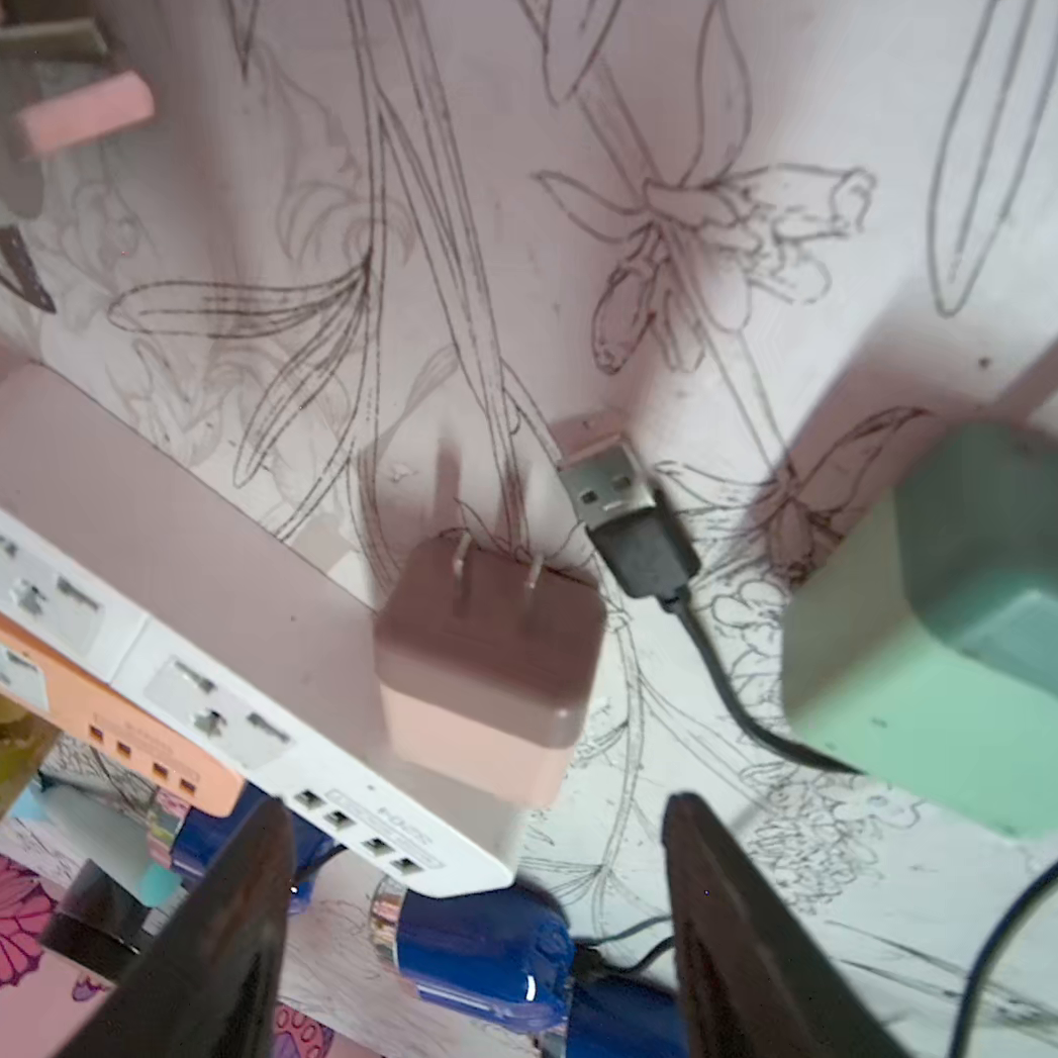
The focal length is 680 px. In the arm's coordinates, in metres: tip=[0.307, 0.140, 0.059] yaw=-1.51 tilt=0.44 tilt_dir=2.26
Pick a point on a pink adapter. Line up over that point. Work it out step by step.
Pink adapter: at (481, 674)
Where the gripper would land: (579, 548)
Offset right in the picture ≈ -0.010 m
Offset up in the picture ≈ -0.008 m
Picture right, in the arm's axes = (cos(yaw), sin(yaw)) = (cos(-1.51), sin(-1.51)) = (0.061, -0.998)
Picture up, in the arm's axes = (-sin(yaw), cos(yaw)) = (0.998, 0.061)
Move = offset right × picture right + offset up × picture up = -0.010 × (0.061, -0.998) + (-0.008) × (0.998, 0.061) = (-0.009, 0.009) m
Goal = tip + move = (0.307, 0.140) + (-0.009, 0.009) = (0.298, 0.149) m
Length of the move = √((-0.009)² + 0.009²) = 0.013 m
Lined up already (within 0.02 m)? 0.013 < 0.02, so yes
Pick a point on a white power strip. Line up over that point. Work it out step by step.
White power strip: at (153, 611)
Where the gripper would land: (579, 548)
Offset right in the picture ≈ -0.081 m
Offset up in the picture ≈ -0.017 m
Picture right, in the arm's axes = (cos(yaw), sin(yaw)) = (cos(-1.51), sin(-1.51)) = (0.061, -0.998)
Picture up, in the arm's axes = (-sin(yaw), cos(yaw)) = (0.998, 0.061)
Move = offset right × picture right + offset up × picture up = -0.081 × (0.061, -0.998) + (-0.017) × (0.998, 0.061) = (-0.022, 0.080) m
Goal = tip + move = (0.307, 0.140) + (-0.022, 0.080) = (0.285, 0.220) m
Length of the move = √((-0.022)² + 0.080²) = 0.083 m
Lined up already (within 0.02 m)? 0.083 ≥ 0.02, so no
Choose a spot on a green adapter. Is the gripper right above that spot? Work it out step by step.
Green adapter: at (1047, 634)
Where the gripper would land: (579, 548)
Offset right in the picture ≈ 0.056 m
Offset up in the picture ≈ 0.038 m, ignoring height (the point only appears below the landing spot because of the viewpoint)
Picture right, in the arm's axes = (cos(yaw), sin(yaw)) = (cos(-1.51), sin(-1.51)) = (0.061, -0.998)
Picture up, in the arm's axes = (-sin(yaw), cos(yaw)) = (0.998, 0.061)
Move = offset right × picture right + offset up × picture up = 0.056 × (0.061, -0.998) + 0.038 × (0.998, 0.061) = (0.041, -0.054) m
Goal = tip + move = (0.307, 0.140) + (0.041, -0.054) = (0.348, 0.086) m
Length of the move = √(0.041² + (-0.054)²) = 0.068 m
Lined up (within 0.02 m)? 0.068 ≥ 0.02, so no
